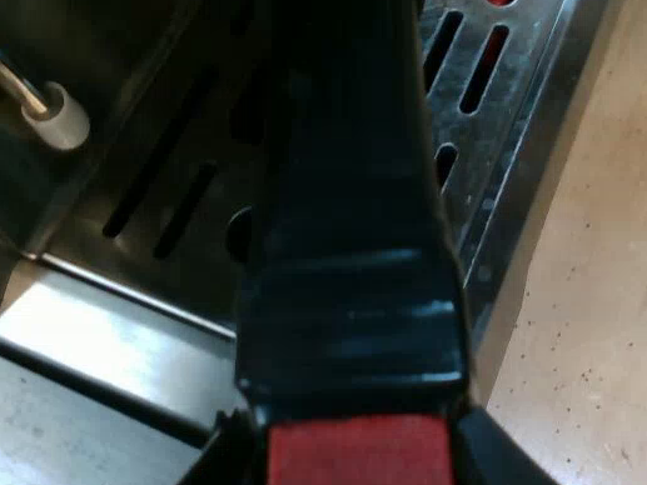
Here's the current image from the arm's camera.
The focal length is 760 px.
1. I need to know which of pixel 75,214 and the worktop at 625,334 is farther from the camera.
worktop at 625,334
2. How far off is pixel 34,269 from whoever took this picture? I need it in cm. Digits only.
21.2
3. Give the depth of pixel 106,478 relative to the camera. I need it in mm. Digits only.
190
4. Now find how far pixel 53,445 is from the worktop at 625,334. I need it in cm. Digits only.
18.5
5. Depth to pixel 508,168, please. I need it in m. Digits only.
0.224
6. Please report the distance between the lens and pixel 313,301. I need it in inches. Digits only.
3.2
